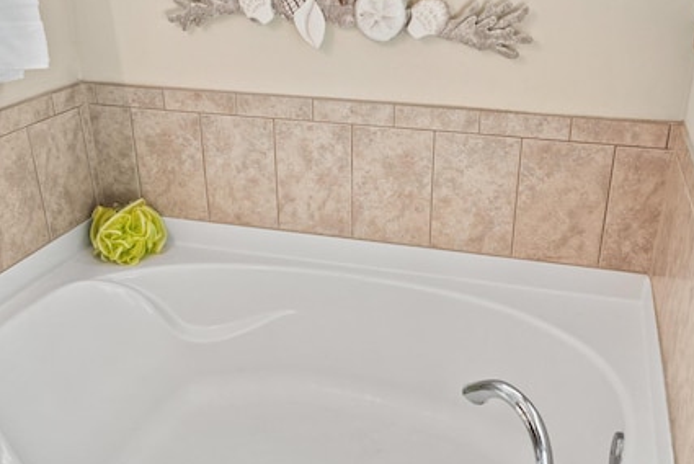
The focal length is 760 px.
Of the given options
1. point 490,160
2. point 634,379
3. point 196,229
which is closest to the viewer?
point 634,379

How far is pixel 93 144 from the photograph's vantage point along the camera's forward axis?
229 cm

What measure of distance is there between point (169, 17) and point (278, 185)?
21.2 inches

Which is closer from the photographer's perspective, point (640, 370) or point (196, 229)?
point (640, 370)

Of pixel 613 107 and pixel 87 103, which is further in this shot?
pixel 87 103

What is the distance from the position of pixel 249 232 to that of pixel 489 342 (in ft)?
2.54

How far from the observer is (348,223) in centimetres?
214

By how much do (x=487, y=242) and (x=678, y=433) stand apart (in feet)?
2.64

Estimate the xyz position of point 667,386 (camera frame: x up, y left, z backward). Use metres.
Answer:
(-0.31, -0.65, -1.51)

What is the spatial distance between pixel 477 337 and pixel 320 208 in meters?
0.57

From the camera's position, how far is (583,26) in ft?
5.77

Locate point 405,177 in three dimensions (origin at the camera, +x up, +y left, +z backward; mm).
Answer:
(146, -158, -2025)

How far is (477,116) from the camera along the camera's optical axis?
1905 mm

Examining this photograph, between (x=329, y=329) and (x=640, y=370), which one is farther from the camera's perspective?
(x=329, y=329)

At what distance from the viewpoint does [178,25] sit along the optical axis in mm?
2075

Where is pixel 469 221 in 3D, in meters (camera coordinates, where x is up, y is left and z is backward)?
(0.03, -0.33, -2.01)

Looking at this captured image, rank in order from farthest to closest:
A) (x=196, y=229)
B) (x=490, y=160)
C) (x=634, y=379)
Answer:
1. (x=196, y=229)
2. (x=490, y=160)
3. (x=634, y=379)

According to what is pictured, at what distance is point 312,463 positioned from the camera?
6.46 feet

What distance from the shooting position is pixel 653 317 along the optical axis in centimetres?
179

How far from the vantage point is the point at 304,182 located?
6.99 ft

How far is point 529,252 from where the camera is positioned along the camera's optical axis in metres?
1.99

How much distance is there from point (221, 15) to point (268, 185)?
0.47 meters

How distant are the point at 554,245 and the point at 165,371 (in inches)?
45.5
